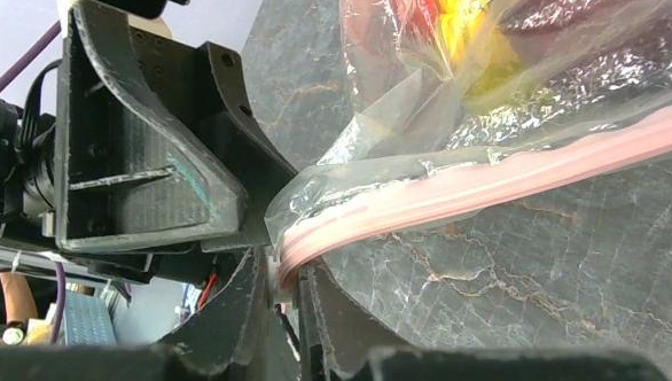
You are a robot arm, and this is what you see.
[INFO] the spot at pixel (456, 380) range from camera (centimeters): 3.4
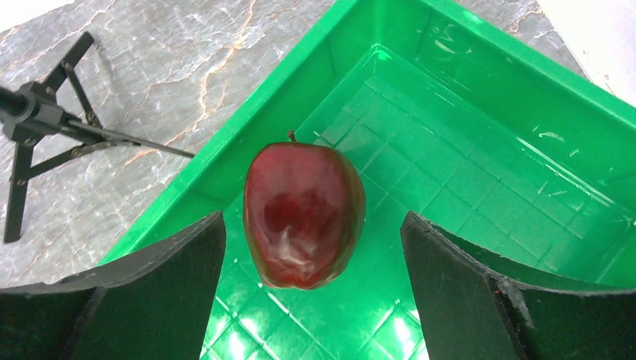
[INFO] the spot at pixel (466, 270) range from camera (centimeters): 8.5
